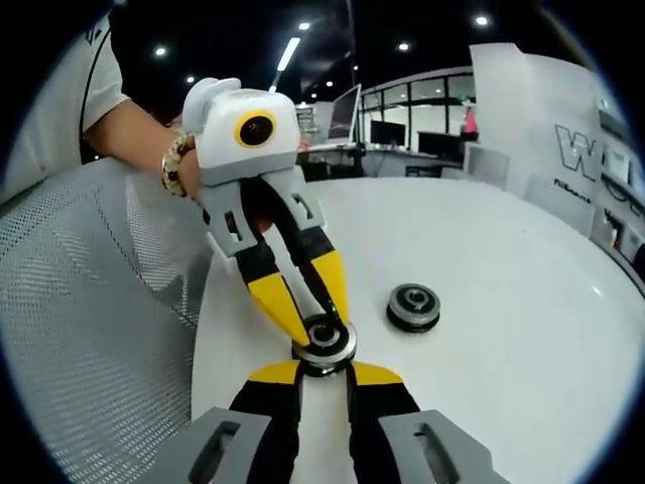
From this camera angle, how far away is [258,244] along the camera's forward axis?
0.417ft

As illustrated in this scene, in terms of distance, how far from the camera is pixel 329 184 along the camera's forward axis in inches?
23.25

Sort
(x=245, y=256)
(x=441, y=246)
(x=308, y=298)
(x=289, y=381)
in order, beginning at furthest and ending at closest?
1. (x=441, y=246)
2. (x=308, y=298)
3. (x=245, y=256)
4. (x=289, y=381)

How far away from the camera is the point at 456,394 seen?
0.097 meters

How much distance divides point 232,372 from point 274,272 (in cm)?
7.7

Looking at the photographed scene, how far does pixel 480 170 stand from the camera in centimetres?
131.2

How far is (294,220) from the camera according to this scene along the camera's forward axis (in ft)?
0.469

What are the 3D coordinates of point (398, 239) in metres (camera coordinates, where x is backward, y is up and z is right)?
(-0.279, 0.026, 0.101)

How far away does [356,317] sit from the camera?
0.540 feet

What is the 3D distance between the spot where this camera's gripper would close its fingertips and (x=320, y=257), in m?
0.063

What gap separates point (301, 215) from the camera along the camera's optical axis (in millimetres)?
146

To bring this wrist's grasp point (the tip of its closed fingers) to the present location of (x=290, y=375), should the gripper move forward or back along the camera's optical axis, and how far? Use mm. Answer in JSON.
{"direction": "back", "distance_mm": 37}

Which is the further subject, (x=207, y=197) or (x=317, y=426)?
(x=207, y=197)

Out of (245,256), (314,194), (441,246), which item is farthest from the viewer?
(314,194)

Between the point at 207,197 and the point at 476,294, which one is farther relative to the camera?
the point at 476,294

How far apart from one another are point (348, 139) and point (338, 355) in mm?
755

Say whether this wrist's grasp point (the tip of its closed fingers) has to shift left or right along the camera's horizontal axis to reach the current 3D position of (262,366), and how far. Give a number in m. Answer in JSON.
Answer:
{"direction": "left", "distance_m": 0.046}

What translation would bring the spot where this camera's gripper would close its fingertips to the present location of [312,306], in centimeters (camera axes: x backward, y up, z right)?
(-5.2, 2.1, -1.4)

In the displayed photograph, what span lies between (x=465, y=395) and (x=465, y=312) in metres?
0.083

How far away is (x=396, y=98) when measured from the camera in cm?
335.1

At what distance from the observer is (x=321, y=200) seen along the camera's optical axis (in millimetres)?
443

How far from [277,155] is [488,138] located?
2664 mm

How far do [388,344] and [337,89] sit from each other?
18.392 ft

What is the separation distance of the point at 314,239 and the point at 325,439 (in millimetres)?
123

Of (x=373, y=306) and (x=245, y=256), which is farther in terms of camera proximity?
(x=373, y=306)

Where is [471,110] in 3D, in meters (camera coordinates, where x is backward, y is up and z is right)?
(-1.511, 1.649, 1.628)

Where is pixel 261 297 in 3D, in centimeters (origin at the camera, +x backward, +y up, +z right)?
(-11.3, -2.2, -3.5)
